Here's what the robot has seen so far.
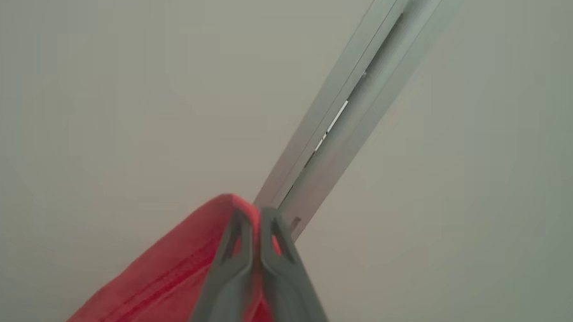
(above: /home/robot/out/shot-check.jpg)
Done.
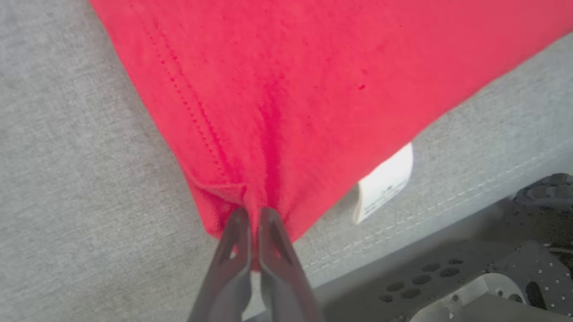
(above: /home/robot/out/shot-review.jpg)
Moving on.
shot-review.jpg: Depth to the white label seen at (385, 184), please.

128mm

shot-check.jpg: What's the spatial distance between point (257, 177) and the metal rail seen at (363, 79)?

137mm

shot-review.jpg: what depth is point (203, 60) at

110mm

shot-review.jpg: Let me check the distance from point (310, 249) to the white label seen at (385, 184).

41mm

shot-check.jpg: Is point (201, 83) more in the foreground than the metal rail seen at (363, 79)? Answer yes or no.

yes

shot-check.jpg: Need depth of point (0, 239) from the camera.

276mm

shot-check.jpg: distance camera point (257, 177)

308mm

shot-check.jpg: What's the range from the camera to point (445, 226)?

389mm

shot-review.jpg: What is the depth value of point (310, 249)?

135mm

